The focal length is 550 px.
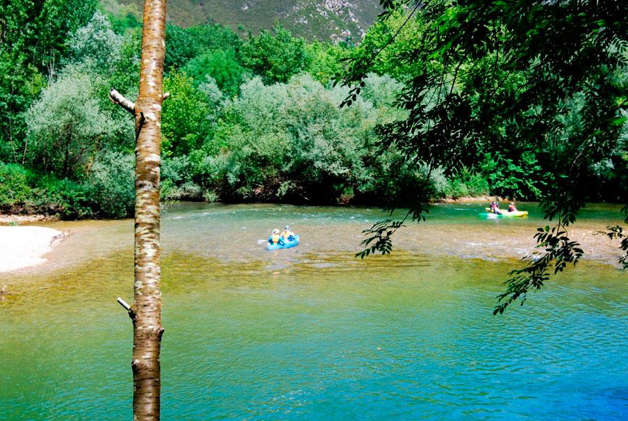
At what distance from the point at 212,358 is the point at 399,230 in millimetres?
19278

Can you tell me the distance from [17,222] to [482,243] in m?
24.4

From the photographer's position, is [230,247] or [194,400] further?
[230,247]

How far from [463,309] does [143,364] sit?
40.3ft

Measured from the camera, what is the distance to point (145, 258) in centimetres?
381

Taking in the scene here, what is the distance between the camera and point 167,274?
1866cm

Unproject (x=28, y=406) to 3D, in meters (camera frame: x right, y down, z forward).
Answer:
(-4.76, 3.27, 9.12)

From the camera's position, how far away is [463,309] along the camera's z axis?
48.6ft

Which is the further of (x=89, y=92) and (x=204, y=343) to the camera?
(x=89, y=92)

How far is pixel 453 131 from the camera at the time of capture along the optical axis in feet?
17.2

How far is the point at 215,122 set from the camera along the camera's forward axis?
208 feet

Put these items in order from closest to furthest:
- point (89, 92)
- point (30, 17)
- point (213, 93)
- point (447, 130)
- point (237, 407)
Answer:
point (447, 130) → point (237, 407) → point (89, 92) → point (30, 17) → point (213, 93)

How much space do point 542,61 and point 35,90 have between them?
38.8 metres

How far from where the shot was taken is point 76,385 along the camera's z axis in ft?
32.7

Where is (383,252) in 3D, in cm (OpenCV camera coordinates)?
(67, 40, 531)

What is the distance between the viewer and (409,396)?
9.71 meters

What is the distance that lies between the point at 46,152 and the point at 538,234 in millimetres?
34948

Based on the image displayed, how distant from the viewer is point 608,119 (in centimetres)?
386

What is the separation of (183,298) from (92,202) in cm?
2094

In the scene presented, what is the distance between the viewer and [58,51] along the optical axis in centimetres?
4387

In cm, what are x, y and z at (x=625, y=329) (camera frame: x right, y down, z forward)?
(728, 278, 1310)

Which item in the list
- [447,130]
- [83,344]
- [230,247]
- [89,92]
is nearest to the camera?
[447,130]
